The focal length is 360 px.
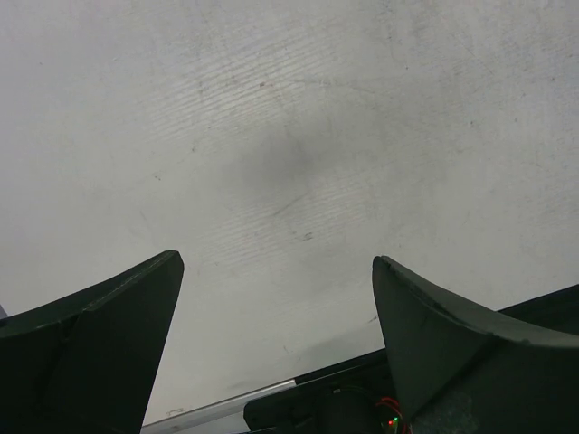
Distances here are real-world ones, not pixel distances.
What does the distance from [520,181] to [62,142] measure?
0.39 metres

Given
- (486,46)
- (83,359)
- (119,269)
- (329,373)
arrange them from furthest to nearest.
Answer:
(329,373), (119,269), (486,46), (83,359)

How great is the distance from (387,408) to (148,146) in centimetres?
34.2

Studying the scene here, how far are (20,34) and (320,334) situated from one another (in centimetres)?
34.9

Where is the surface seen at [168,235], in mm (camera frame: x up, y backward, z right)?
(-13, -310, -104)

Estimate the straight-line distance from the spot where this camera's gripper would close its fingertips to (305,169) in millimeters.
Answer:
161

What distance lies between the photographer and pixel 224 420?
1.226 feet

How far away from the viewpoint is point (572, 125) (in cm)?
29.3

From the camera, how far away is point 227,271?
322mm

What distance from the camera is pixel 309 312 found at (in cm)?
33.8

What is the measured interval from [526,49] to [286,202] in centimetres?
22.5

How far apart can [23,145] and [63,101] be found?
0.164ft

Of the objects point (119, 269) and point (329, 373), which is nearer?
point (119, 269)

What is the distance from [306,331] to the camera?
0.34 m

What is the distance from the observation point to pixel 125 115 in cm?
27.9

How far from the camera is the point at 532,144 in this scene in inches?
11.69

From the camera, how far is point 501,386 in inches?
2.33

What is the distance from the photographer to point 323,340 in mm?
347

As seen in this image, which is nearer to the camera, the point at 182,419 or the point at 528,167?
the point at 528,167

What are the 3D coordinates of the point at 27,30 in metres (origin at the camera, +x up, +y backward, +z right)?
(0.141, -0.259, -0.192)

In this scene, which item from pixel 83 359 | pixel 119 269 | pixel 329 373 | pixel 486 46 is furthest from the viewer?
pixel 329 373

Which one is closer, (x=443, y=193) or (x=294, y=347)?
(x=443, y=193)

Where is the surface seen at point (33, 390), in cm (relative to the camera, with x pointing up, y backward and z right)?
(-3.1, -6.5, -4.7)

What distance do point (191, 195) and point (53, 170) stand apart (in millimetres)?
114

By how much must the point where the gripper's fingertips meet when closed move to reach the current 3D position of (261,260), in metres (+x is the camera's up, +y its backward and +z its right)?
(-0.019, -0.171, -0.018)

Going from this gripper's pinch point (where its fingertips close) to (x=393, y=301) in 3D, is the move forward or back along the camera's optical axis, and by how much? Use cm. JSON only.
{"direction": "back", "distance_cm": 3.0}

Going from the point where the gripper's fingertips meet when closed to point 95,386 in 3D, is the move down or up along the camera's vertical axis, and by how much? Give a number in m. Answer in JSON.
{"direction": "down", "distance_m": 0.023}
